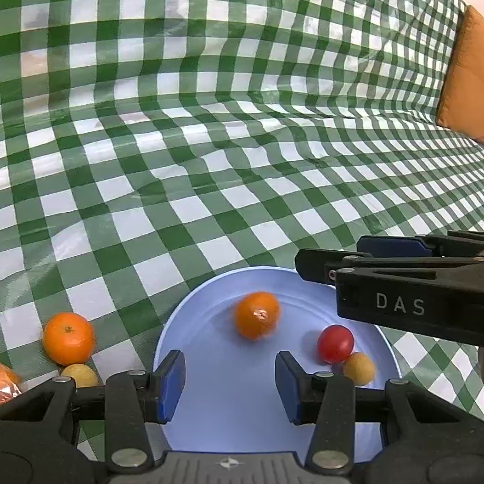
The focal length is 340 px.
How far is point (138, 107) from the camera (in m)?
0.405
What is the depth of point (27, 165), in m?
0.302
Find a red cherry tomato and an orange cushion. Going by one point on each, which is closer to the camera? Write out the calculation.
Red cherry tomato: at (336, 339), depth ≈ 25.9 cm
Orange cushion: at (482, 80), depth ≈ 71.5 cm
Comparison: 25.9 < 71.5
Closer: red cherry tomato
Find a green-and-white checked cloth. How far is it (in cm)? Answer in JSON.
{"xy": [89, 142], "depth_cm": 34.0}
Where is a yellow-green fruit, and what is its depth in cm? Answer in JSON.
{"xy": [359, 368], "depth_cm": 24.9}
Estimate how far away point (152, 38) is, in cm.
34.8
